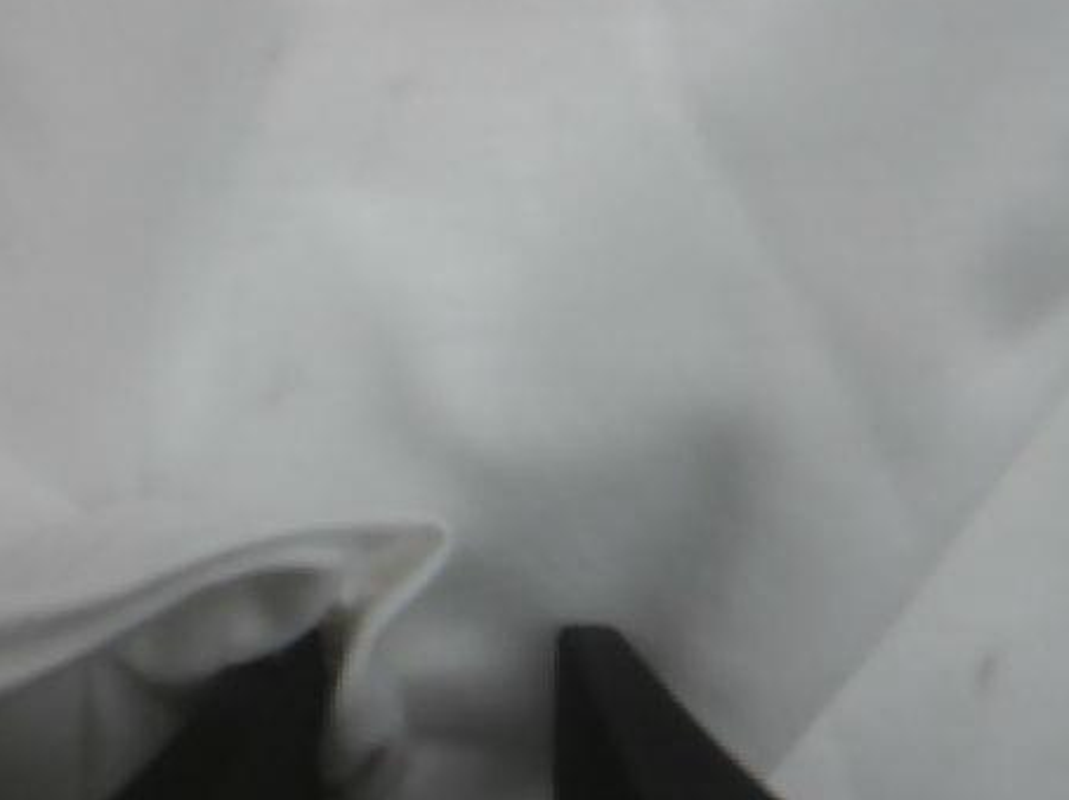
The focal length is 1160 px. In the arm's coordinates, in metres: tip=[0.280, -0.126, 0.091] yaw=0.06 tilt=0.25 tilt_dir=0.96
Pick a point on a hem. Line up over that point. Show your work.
Hem: pixel (378, 546)
Going straight down, the gripper lands at: (433, 666)
Offset right in the picture ≈ -0.005 m
Offset up in the picture ≈ 0.014 m
Picture right, in the arm's axes = (cos(yaw), sin(yaw)) = (cos(0.06), sin(0.06)) = (0.998, 0.060)
Picture up, in the arm's axes = (-sin(yaw), cos(yaw)) = (-0.060, 0.998)
Move = offset right · picture right + offset up · picture up = -0.005 · (0.998, 0.060) + 0.014 · (-0.060, 0.998) = (-0.006, 0.014) m
New position = tip + move = (0.280, -0.126) + (-0.006, 0.014) = (0.274, -0.112) m
Length of the move = √((-0.006)² + 0.014²) = 0.015 m
Lined up to begin with (within 0.02 m)? 0.015 < 0.02, so yes
